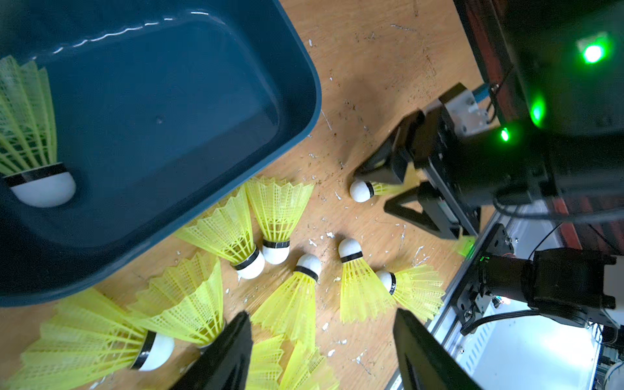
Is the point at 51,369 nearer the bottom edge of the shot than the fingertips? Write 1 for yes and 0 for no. 1
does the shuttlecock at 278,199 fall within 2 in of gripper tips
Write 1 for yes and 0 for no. 0
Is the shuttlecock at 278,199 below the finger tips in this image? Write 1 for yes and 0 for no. 0
